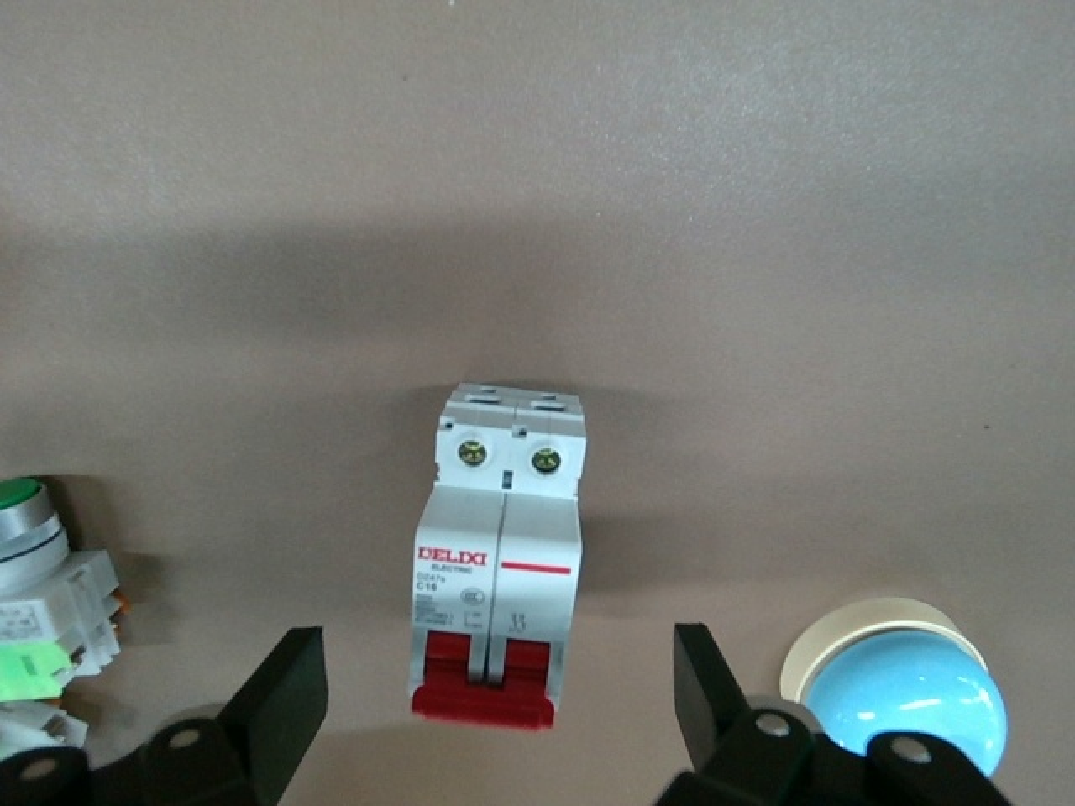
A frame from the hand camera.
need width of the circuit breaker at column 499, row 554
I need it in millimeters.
About 35mm
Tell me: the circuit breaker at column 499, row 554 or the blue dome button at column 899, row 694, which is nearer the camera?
The circuit breaker
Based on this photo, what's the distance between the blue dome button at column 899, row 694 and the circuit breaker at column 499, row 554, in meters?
About 0.137m
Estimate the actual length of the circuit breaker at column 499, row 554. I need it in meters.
About 0.088m
